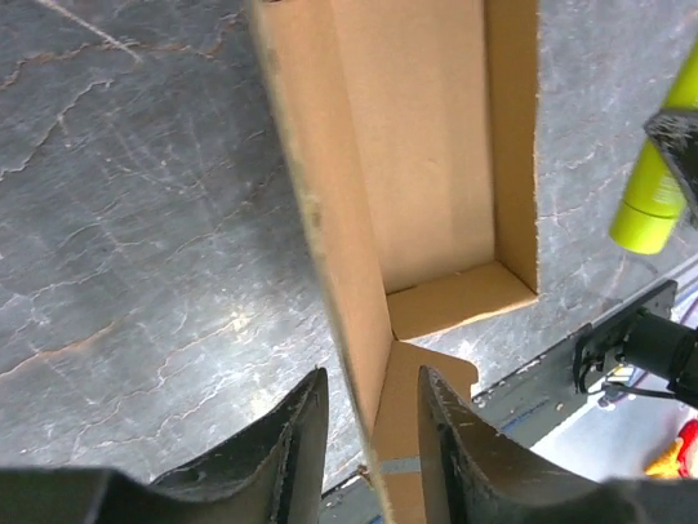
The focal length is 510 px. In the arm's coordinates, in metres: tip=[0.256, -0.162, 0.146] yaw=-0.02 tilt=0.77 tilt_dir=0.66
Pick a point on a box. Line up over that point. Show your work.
Box: at (403, 100)
Going straight down, the gripper lands at: (204, 262)
Offset right in the picture ≈ 0.113 m
Offset up in the picture ≈ 0.072 m
Picture right, in the arm's axes = (cos(yaw), sin(yaw)) = (cos(-0.02), sin(-0.02)) = (1.000, -0.020)
Picture up, in the arm's axes = (-sin(yaw), cos(yaw)) = (0.020, 1.000)
Move = offset right × picture right + offset up × picture up = 0.113 × (1.000, -0.020) + 0.072 × (0.020, 1.000) = (0.114, 0.070) m
Target = tip + move = (0.256, -0.162) + (0.114, 0.070) = (0.370, -0.092) m
Length of the move = √(0.114² + 0.070²) = 0.134 m
Already lined up (within 0.02 m)? 0.134 ≥ 0.02, so no
